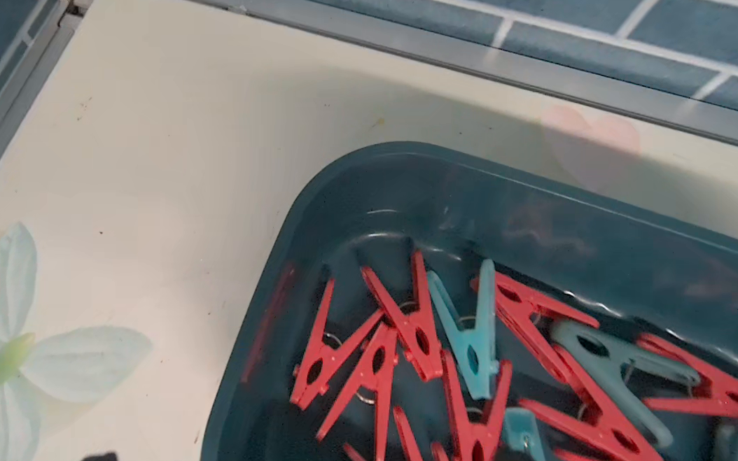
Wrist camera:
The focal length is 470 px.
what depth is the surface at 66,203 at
It's about 24.0 cm away.

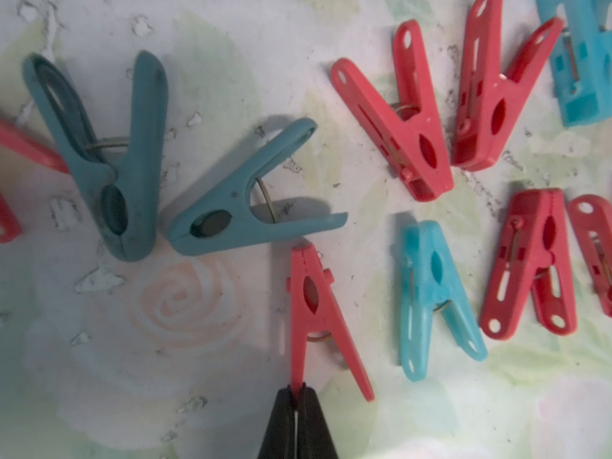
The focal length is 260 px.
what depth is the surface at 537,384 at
It's about 11.5 cm away.

